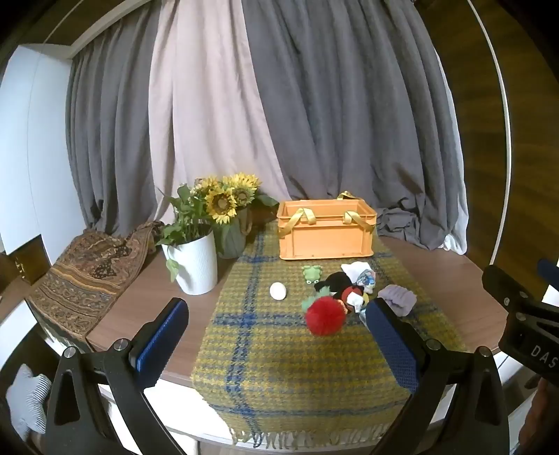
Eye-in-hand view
### Where along the depth axis is the orange box at pixel (327, 231), counting from the camera? I need it in cm. Reply in plain English.
About 60 centimeters.

### Work out how far the white ball at pixel (278, 291) is from the camera's viewpoint. I need it in cm. Reply in plain English.
Roughly 48 centimeters.

### Between the red puff at pixel (325, 315) and the flowers at pixel (224, 200), which is nearer the lens? Reply in plain English.
The red puff is closer.

### Need the closer of the green frog at pixel (312, 273) and the plaid cloth at pixel (280, 368) to the camera. Reply in plain English.
The plaid cloth is the nearer one.

### For a two-finger grasp, how wide is the orange box at pixel (327, 231)? I need it in cm. Reply in plain English.
My estimate is 28 centimeters.

